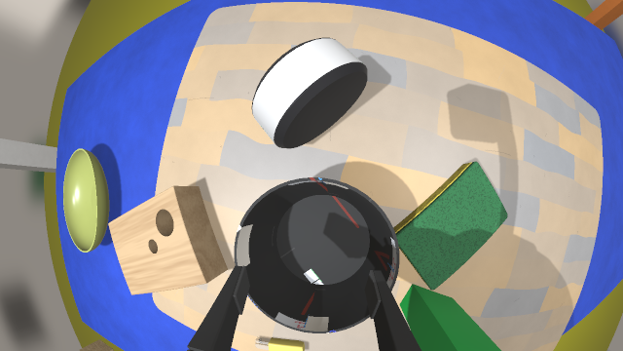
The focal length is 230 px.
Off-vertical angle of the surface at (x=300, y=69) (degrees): 88
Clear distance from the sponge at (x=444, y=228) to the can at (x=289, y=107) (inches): 4
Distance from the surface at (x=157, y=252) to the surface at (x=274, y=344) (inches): 6
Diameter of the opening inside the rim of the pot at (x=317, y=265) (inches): 4
